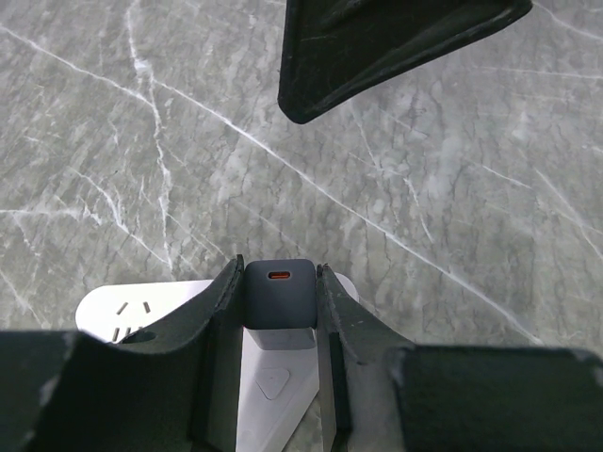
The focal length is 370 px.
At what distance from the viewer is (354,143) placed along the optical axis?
255mm

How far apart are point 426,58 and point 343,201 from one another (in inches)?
5.40

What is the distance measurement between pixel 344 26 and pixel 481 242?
0.158m

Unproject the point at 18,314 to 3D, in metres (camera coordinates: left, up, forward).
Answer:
(0.183, -0.056, 0.236)

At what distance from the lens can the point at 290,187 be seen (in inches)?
9.74

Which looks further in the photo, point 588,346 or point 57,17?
point 57,17

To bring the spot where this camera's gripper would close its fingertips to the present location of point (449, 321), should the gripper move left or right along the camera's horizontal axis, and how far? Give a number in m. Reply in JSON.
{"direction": "right", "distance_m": 0.088}

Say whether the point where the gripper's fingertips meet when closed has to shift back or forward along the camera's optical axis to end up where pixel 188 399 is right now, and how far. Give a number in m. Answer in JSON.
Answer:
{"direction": "back", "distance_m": 0.087}

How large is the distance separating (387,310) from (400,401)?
7.29 inches

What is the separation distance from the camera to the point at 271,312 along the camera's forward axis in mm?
136

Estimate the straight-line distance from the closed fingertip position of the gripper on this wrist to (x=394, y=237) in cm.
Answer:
9.9

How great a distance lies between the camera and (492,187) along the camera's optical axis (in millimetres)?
229

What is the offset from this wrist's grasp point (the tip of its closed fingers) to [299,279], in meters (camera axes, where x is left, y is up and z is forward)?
(-0.005, -0.002, -0.008)

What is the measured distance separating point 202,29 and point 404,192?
9.18 inches

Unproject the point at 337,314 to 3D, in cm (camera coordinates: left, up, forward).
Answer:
(-0.9, -2.2, 9.2)

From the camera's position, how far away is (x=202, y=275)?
0.230 m

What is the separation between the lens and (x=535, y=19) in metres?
0.279

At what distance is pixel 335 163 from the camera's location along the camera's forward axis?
0.822 ft

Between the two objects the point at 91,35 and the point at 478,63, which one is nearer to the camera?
the point at 478,63

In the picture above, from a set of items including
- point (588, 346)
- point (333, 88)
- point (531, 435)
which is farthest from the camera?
point (588, 346)

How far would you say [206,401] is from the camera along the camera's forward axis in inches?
2.77

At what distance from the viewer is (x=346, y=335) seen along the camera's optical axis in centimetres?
7.8

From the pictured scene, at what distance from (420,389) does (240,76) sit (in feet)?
0.989

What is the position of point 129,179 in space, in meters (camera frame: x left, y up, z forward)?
(0.125, 0.036, 0.268)

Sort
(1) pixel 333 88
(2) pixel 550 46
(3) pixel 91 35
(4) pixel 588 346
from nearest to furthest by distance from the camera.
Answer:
1. (1) pixel 333 88
2. (4) pixel 588 346
3. (2) pixel 550 46
4. (3) pixel 91 35

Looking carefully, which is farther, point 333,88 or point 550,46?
point 550,46

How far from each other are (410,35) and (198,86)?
22.7 cm
